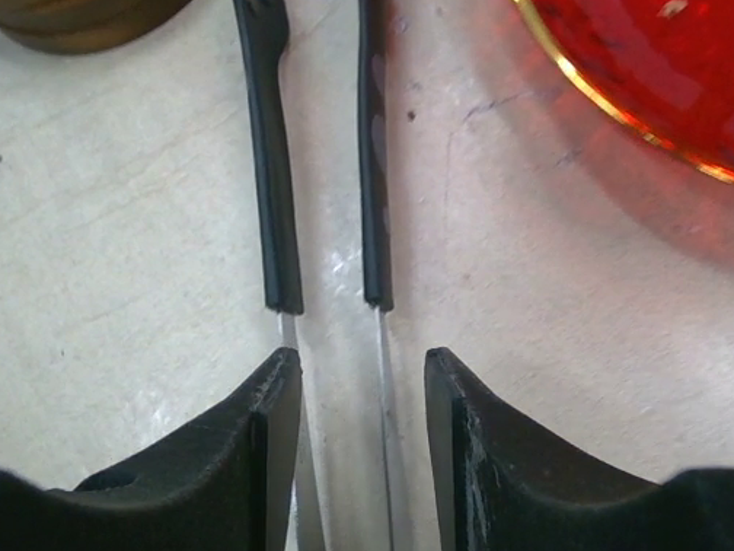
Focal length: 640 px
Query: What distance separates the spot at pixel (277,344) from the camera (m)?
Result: 0.184 meters.
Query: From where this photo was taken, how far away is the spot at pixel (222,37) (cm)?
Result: 21.7 centimeters.
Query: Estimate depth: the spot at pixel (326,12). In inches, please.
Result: 8.3 inches.
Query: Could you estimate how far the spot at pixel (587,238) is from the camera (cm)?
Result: 17.6 centimeters.
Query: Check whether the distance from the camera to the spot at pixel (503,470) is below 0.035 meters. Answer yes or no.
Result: No.
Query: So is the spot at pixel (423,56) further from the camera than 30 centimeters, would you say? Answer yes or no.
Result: No.
